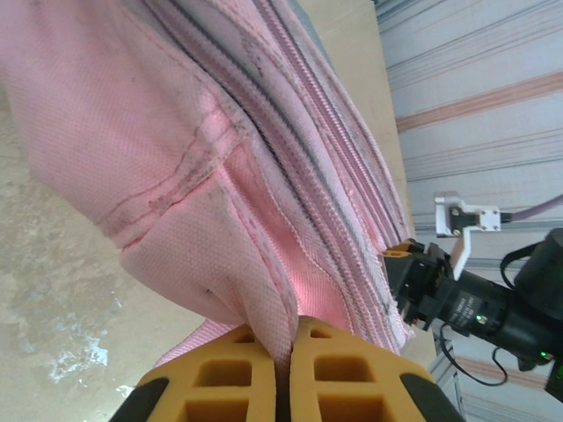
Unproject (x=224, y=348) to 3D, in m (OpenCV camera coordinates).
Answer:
(-0.012, 0.031, 0.075)

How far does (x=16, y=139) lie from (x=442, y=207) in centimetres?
37.0

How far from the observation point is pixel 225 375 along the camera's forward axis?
0.240 ft

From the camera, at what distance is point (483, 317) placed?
0.319 metres

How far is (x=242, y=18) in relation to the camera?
0.082 metres

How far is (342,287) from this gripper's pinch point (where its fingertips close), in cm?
2.1

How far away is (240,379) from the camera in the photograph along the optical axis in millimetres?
72

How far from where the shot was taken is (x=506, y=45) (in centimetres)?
55.6

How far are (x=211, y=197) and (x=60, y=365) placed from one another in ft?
0.928

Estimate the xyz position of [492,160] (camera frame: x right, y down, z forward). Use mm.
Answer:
(382, -86, 606)

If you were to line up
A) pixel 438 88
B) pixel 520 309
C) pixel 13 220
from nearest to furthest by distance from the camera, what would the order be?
1. pixel 13 220
2. pixel 520 309
3. pixel 438 88

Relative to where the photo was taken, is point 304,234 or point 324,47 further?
point 324,47

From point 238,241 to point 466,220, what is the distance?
302 millimetres

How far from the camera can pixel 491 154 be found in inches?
23.81

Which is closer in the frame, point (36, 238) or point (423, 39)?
point (36, 238)

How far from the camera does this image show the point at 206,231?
0.082m

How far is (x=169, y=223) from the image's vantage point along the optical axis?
84 millimetres

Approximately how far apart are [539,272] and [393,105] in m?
0.506

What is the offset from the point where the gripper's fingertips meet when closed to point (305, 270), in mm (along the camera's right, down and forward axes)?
(7, -17, 2)

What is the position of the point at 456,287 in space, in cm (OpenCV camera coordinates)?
(17.2, 7.5, 32.7)

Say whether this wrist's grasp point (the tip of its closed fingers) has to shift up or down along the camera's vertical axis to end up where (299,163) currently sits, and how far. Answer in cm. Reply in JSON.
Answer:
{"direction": "up", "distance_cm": 4.6}

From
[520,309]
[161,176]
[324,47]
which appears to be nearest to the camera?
[161,176]

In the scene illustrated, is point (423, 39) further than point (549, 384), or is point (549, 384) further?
point (423, 39)

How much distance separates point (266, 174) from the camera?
0.287 ft

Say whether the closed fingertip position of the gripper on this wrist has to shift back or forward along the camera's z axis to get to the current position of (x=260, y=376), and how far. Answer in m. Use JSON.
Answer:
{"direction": "back", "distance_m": 0.030}

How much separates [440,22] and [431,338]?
60.5 centimetres

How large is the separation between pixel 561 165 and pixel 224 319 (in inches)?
25.50
